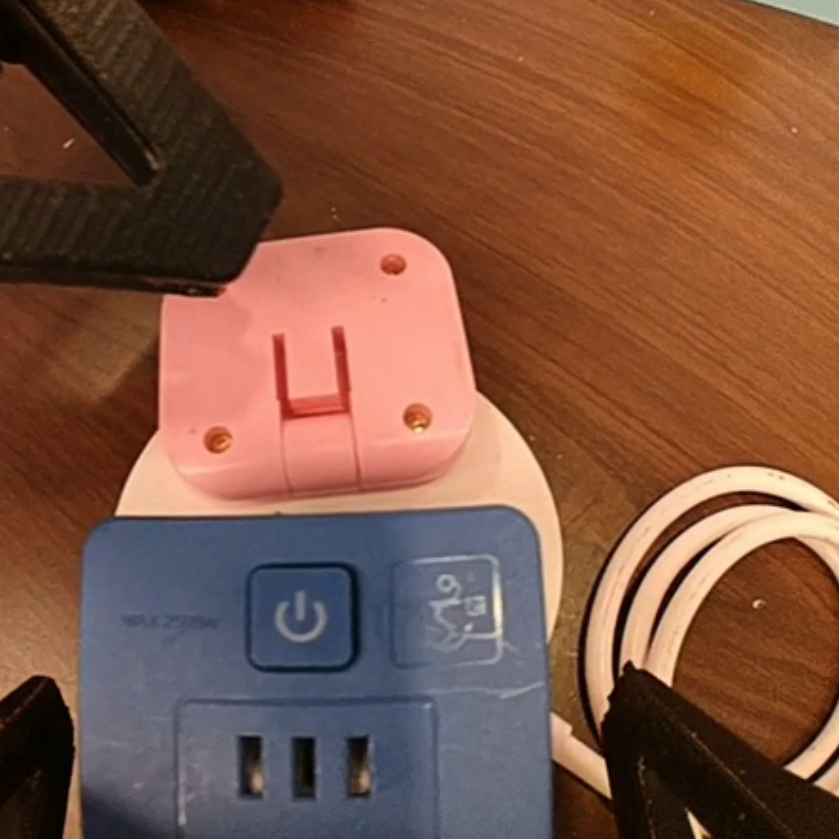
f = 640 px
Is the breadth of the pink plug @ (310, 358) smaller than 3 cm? No.
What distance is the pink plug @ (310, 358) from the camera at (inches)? 5.2 in.
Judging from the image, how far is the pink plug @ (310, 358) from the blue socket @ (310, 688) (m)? 0.076 m.
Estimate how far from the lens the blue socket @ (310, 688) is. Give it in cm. 6.9 cm.
